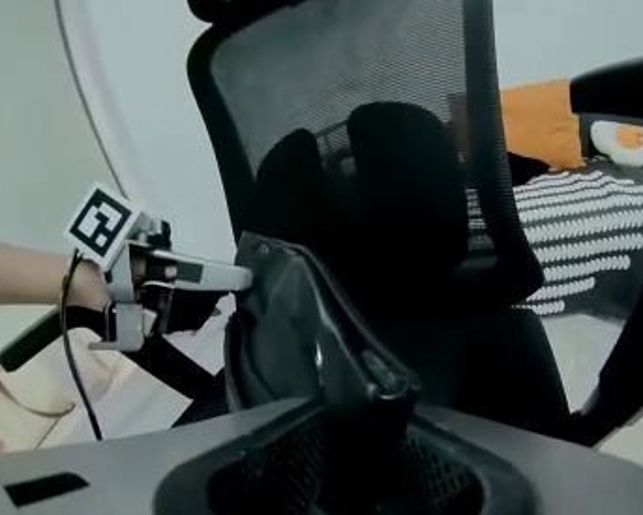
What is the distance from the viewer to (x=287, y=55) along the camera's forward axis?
38.6 centimetres

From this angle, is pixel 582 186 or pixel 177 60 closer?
pixel 582 186

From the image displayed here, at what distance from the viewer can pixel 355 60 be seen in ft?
1.10

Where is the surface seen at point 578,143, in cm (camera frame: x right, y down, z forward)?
(102.6, -46.3, 82.6)

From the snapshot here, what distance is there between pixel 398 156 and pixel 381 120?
52 millimetres

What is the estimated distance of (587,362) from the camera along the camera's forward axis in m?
0.61

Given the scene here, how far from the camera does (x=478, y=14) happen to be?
238 mm

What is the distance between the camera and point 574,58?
80.3 cm

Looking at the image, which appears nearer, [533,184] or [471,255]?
[471,255]

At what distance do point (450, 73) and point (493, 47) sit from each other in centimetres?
6.2

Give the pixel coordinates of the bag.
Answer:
(285, 323)

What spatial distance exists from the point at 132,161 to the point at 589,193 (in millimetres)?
1467

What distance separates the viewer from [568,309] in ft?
2.35

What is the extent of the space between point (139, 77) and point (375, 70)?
0.90 metres

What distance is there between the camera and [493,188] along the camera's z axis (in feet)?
0.96

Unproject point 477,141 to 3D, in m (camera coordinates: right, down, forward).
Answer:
(0.180, -0.137, 0.286)

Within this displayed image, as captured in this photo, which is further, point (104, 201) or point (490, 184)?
point (490, 184)

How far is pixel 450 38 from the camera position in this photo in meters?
0.27
